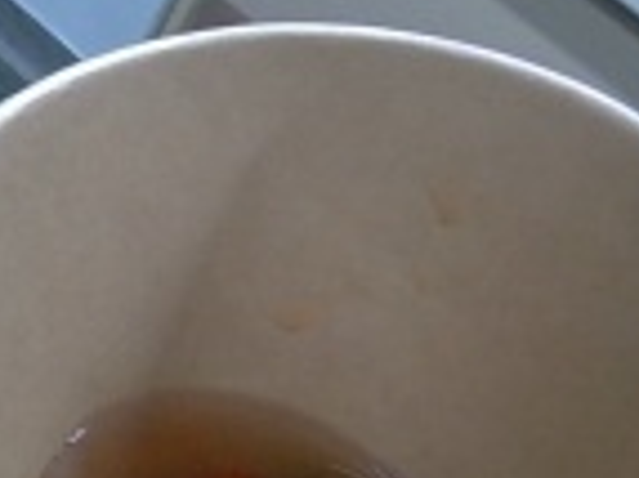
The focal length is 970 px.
depth of the tan paper cup at pixel [364, 386] (cm) = 12
depth of the surface at [601, 386] (cm) = 10
depth of the surface at [413, 256] (cm) = 11
depth of the surface at [417, 413] (cm) = 12
depth of the surface at [435, 368] (cm) = 12
depth of the surface at [364, 359] (cm) = 12
